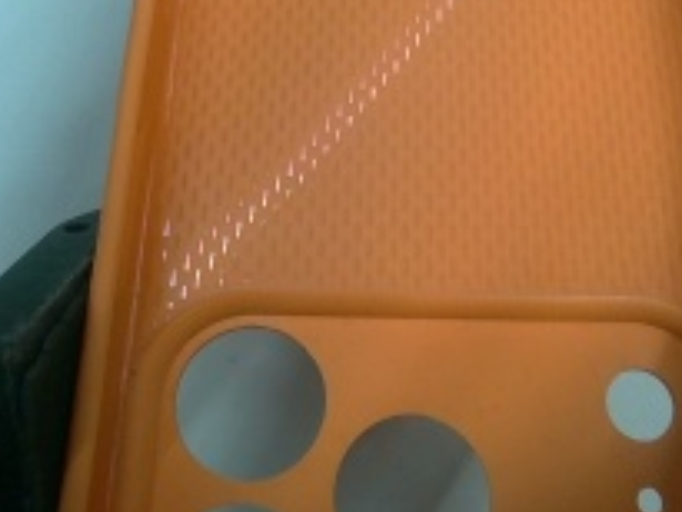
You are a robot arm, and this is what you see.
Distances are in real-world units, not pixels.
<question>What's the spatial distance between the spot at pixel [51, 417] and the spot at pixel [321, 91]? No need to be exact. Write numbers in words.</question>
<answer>Five centimetres.</answer>
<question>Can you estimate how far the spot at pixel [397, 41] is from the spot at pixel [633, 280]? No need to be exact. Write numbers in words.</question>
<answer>Four centimetres.</answer>
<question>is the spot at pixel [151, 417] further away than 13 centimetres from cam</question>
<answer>No.</answer>
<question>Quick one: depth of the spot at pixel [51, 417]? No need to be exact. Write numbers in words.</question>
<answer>Seven centimetres.</answer>
